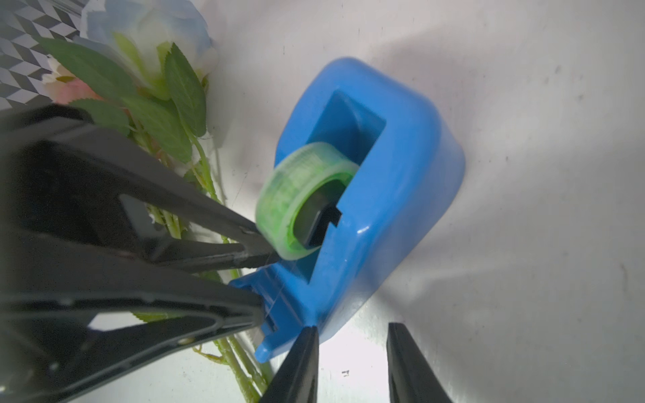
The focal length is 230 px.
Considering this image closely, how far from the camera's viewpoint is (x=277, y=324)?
0.102m

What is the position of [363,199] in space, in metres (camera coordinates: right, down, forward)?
(0.012, -0.002, 0.073)

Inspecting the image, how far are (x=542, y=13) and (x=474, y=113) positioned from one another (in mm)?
39

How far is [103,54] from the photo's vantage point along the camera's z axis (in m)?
0.158

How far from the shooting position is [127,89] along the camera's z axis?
6.50 inches

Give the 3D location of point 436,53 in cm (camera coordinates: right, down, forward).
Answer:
(5.0, -6.5, 10.4)

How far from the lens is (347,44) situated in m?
0.129

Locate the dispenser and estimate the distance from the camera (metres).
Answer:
(401, 174), 0.067 metres

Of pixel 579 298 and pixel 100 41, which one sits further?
pixel 100 41

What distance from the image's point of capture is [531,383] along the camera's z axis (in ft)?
0.269

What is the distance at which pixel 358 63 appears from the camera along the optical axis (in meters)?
0.081

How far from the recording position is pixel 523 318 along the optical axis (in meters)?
0.085

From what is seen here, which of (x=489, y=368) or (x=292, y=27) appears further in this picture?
(x=292, y=27)

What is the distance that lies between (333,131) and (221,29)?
178 millimetres

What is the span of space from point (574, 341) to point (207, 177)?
8.61 inches

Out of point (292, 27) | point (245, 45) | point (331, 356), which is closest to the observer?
point (331, 356)

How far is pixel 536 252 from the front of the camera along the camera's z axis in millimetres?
84
